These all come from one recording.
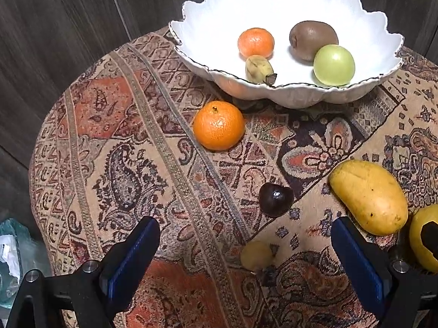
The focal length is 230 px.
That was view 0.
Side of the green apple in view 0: right.
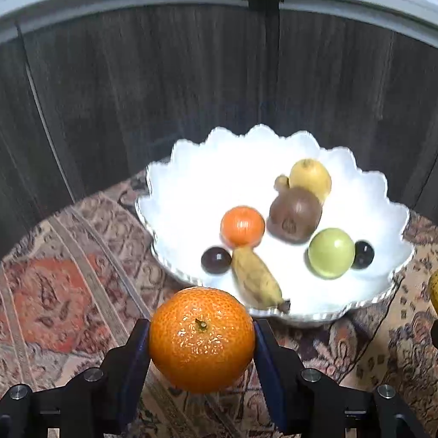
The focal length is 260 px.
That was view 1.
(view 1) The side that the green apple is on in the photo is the right.
